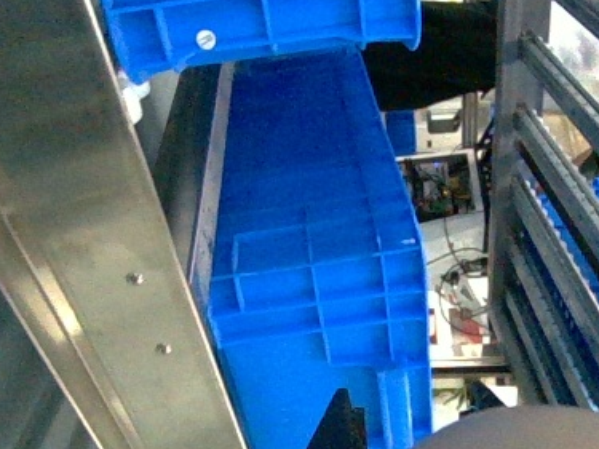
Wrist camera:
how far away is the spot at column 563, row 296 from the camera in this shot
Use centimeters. 118.0 cm
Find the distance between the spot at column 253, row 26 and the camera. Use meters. 0.344 m
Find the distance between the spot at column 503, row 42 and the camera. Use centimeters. 122.3 cm
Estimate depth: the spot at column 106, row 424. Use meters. 0.414 m
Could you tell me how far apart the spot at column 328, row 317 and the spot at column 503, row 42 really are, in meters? 0.937 m
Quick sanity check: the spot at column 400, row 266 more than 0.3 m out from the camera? yes
